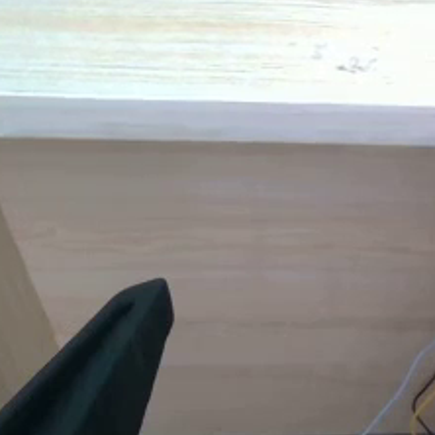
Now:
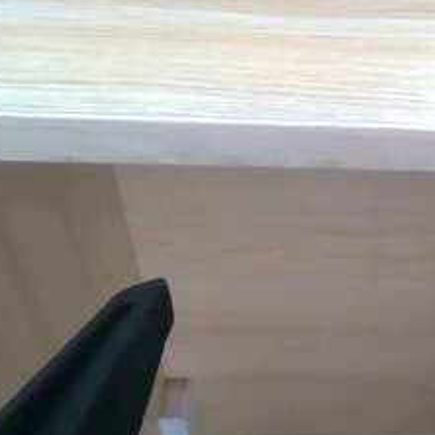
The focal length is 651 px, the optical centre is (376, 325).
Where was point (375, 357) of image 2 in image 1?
[273, 348]
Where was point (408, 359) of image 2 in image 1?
[307, 350]
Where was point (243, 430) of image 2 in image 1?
[155, 421]
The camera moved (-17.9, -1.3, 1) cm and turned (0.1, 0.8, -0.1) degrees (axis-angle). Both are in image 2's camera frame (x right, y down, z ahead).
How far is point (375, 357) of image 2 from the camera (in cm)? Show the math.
In image 1: (273, 348)
Lens distortion: small
Corrected for the turn = (273, 348) rotated by (-0.1, -0.8, 0.1) degrees = (264, 349)
Parallax in x = 264 - 375 = -111 px
Pixels from centre = 264 - 376 = -112 px
Depth = (focal length · move right - pixels from centre · move ahead) / parallax = (651 · (-17.9) - (-112) · 1) / (-111) = (-11652.9 - (-112)) / (-111) = -11540.9 / (-111) = 104.0 cm
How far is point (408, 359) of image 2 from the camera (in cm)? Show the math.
In image 1: (307, 350)
Lens distortion: small
Corrected for the turn = (307, 350) rotated by (-0.1, -0.8, 0.1) degrees = (298, 351)
Parallax in x = 298 - 408 = -110 px
Pixels from centre = 298 - 376 = -78 px
Depth = (focal length · move right - pixels from centre · move ahead) / parallax = (651 · (-17.9) - (-78) · 1) / (-110) = (-11652.9 - (-78)) / (-110) = -11574.9 / (-110) = 105.2 cm
